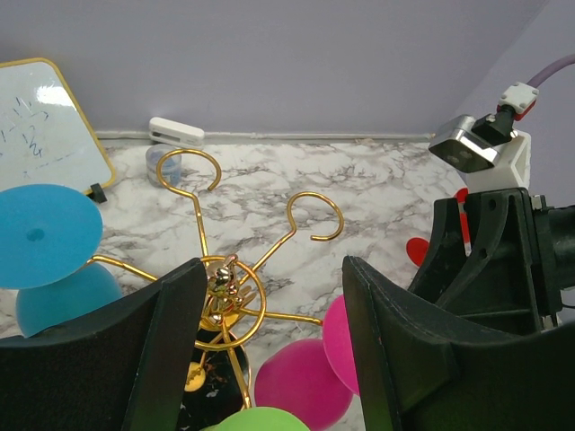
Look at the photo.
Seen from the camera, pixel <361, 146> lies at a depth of 86.7 cm.
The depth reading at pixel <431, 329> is 7.2 cm.
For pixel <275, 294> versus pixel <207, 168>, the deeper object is pixel <207, 168>.
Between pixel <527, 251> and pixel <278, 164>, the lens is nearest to pixel <527, 251>.
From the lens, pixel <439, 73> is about 81.6 cm away.
